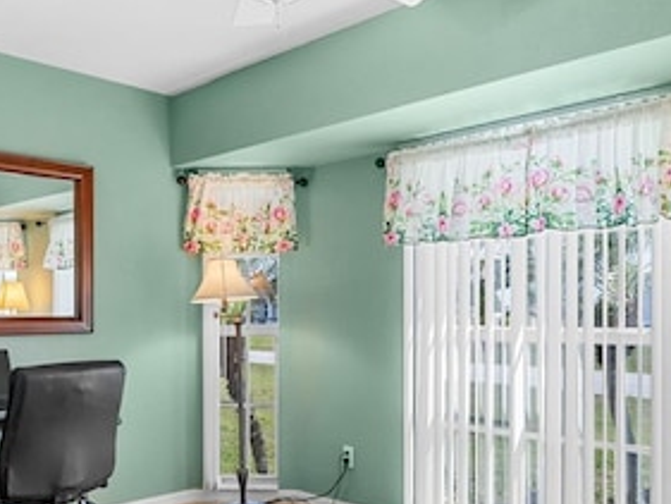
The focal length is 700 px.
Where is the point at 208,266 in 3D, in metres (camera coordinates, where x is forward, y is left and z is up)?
(4.13, 0.74, -0.10)

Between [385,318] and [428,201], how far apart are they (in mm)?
717

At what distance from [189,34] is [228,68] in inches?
19.2

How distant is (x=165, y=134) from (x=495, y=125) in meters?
2.06

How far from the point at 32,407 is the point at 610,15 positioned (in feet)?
8.15

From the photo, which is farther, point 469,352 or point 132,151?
point 132,151

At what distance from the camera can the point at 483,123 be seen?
342 centimetres

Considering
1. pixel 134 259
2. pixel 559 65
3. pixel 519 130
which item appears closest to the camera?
pixel 559 65

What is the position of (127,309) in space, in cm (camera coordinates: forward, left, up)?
(408, 122, -35)

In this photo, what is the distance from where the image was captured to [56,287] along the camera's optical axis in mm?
3784

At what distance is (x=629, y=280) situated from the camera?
2.96 m

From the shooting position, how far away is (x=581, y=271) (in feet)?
10.2

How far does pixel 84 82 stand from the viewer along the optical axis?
405cm

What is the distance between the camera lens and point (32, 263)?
12.3 feet

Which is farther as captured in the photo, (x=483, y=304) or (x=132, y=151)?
(x=132, y=151)

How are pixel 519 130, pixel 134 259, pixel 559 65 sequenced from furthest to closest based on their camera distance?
pixel 134 259
pixel 519 130
pixel 559 65

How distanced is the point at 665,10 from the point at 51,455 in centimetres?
267

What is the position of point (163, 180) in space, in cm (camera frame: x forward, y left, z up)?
(435, 105, 41)

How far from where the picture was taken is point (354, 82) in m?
3.31

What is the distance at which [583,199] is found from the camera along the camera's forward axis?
3009 mm

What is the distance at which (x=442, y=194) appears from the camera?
352 centimetres

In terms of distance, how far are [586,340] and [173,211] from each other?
2.57 meters

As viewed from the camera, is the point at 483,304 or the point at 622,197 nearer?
the point at 622,197
